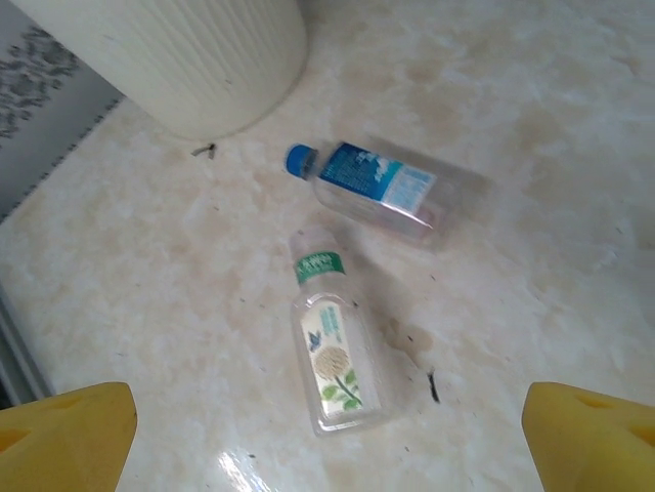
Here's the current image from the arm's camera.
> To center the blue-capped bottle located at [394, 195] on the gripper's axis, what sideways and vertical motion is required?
In the gripper's own frame, pointing the fingers straight at the blue-capped bottle located at [394, 195] calls for a shift of 52 millimetres right and 25 millimetres down.
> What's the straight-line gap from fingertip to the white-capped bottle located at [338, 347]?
The fingertips are 187 millimetres from the white-capped bottle located at [338, 347].
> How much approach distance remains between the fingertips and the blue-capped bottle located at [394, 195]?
Estimated 231 millimetres.
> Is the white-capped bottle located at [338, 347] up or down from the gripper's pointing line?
For pointing at the white-capped bottle located at [338, 347], the required vertical shift in the gripper frame is down.
